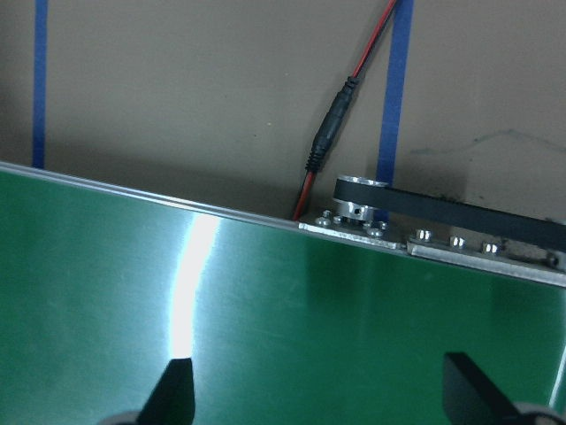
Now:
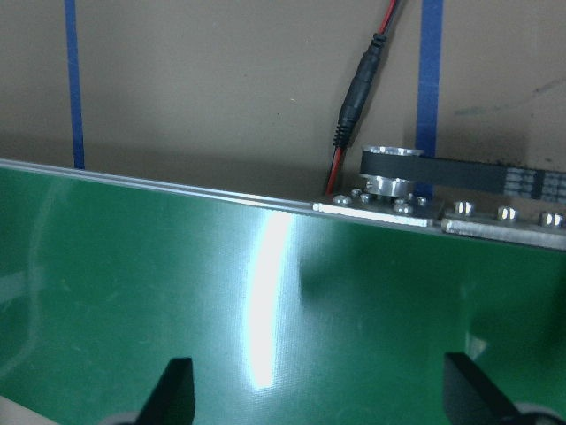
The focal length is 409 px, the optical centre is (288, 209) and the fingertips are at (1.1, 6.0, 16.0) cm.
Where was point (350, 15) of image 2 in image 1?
[327, 57]
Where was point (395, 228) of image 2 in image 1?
[370, 249]
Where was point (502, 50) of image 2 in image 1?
[451, 104]
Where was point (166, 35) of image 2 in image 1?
[147, 47]
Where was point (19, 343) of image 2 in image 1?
out of view
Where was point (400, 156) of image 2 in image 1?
[370, 186]
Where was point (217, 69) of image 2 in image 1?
[197, 86]
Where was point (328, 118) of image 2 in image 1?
[301, 144]
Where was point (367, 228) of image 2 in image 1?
[346, 247]
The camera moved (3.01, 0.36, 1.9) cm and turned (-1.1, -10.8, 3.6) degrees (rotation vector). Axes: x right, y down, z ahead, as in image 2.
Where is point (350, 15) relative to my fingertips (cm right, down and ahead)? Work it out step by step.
Match in image 1: (327, 57)
Lens distortion: small
Without the rotation = (327, 57) rotated by (1.1, 10.8, -3.6) degrees = (397, 38)
Disparity in x = 397 - 350 = 47 px
Pixels from centre = 397 - 288 = 109 px
Depth = (focal length * move right - pixels from centre * move ahead) / disparity = (409 * 3.01 - 109 * 1.9) / 47 = (1231.09 - 207.1) / 47 = 1023.99 / 47 = 21.8 cm
Right of the camera = (x - centre x) * depth / focal length = (350 - 288) * 21.8 / 409 = 3.3 cm
Down from the camera = (y - centre y) * depth / focal length = (15 - 209) * 21.8 / 409 = -10.3 cm
From the fingertips = (right, down, depth) - fingertips = (3.3, -10.3, 21.8) - (1.1, 6.0, 16.0) = (2.2, -16.3, 5.8) cm
Would closing now pinch that exact spot? no
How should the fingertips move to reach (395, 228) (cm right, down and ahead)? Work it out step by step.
Match in image 1: (370, 249)
Lens distortion: small
Without the rotation = (370, 249) rotated by (1.1, 10.8, -3.6) degrees = (456, 235)
Disparity in x = 456 - 395 = 61 px
Pixels from centre = 456 - 288 = 168 px
Depth = (focal length * move right - pixels from centre * move ahead) / disparity = (409 * 3.01 - 168 * 1.9) / 61 = (1231.09 - 319.2) / 61 = 911.89 / 61 = 14.9 cm
Right of the camera = (x - centre x) * depth / focal length = (395 - 288) * 14.9 / 409 = 3.9 cm
Down from the camera = (y - centre y) * depth / focal length = (228 - 209) * 14.9 / 409 = 0.7 cm
From the fingertips = (right, down, depth) - fingertips = (3.9, 0.7, 14.9) - (1.1, 6.0, 16.0) = (2.8, -5.3, -1.1) cm
Would closing now pinch that exact spot? no
